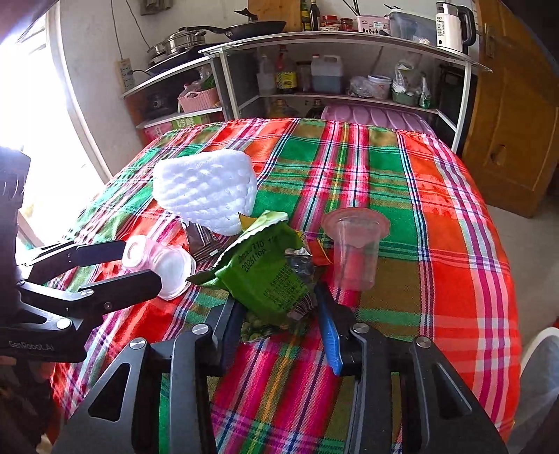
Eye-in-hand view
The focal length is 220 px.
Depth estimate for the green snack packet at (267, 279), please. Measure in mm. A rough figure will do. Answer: I'd say 100 millimetres.
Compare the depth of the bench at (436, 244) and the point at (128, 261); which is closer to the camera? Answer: The point at (128, 261) is closest.
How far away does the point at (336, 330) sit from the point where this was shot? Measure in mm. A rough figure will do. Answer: 78 millimetres from the camera.
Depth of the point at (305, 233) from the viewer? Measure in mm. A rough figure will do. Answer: 169 millimetres from the camera.
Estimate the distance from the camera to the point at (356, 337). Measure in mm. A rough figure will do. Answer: The camera is 73 millimetres from the point at (356, 337).
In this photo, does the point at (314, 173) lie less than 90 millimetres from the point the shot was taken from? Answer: no
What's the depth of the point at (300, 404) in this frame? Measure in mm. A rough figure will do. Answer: Somewhere near 89 millimetres.
